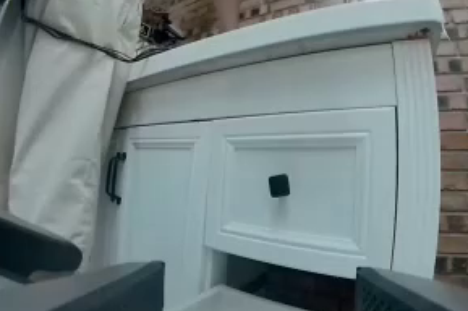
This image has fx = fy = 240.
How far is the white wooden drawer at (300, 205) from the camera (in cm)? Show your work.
Real size ≈ 21.5 cm
Edges: (298, 267), (305, 113)
Size in pixels = √((305 - 298)² + (267 - 113)²) = 154 px
Depth = focal length · real size / size in pixels = 240 · 21.5 / 154 = 33.5 cm
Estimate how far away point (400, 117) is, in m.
0.28
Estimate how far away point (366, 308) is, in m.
0.07
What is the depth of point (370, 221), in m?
0.28
